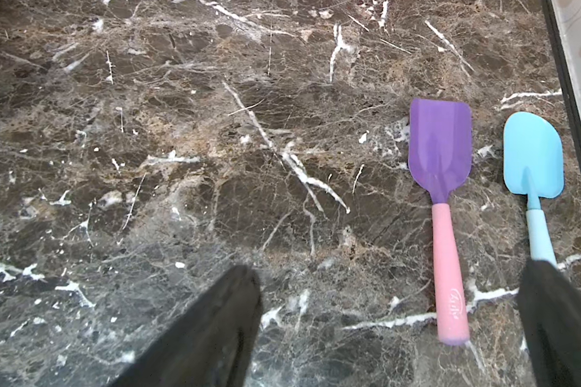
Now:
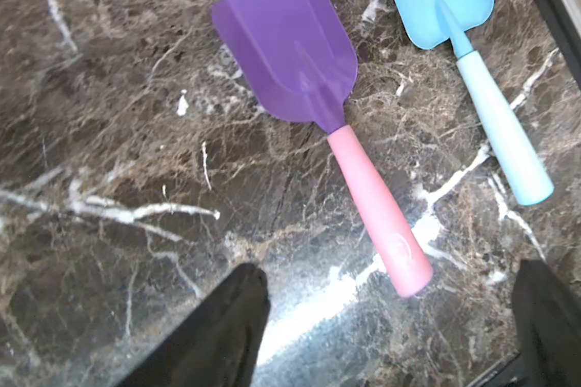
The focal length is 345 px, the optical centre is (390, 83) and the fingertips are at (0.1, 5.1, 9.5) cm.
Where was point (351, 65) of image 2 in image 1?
[463, 174]
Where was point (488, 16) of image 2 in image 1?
[555, 196]
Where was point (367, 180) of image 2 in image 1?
[449, 246]
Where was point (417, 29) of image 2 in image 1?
[509, 178]
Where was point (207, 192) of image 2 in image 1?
[350, 193]
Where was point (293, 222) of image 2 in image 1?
[386, 247]
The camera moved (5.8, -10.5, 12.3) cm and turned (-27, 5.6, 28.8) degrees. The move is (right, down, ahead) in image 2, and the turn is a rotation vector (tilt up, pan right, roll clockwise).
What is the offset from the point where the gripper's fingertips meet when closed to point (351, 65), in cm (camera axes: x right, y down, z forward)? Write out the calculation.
Match in image 1: (463, 174)
Lens distortion: small, but non-square pixels can throw off triangulation
Estimated depth ≈ 22.7 cm
Right of the camera = (x - centre x) * depth / focal length = (351 - 390) * 22.7 / 345 = -2.6 cm
Down from the camera = (y - centre y) * depth / focal length = (65 - 83) * 22.7 / 345 = -1.2 cm
Offset = (right, down, depth) - fingertips = (-2.6, -1.2, 22.7) - (0.1, 5.1, 9.5) = (-2.7, -6.3, 13.2) cm
Would closing now pinch that exact spot? no
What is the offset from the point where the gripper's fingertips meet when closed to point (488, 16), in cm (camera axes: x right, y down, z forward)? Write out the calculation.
Match in image 1: (555, 196)
Lens distortion: small, but non-square pixels can throw off triangulation
Estimated depth ≈ 25.1 cm
Right of the camera ≈ 7.1 cm
Down from the camera ≈ -4.5 cm
Offset = (right, down, depth) - fingertips = (7.1, -4.5, 25.1) - (0.1, 5.1, 9.5) = (7.0, -9.6, 15.6) cm
Would closing now pinch that exact spot? no
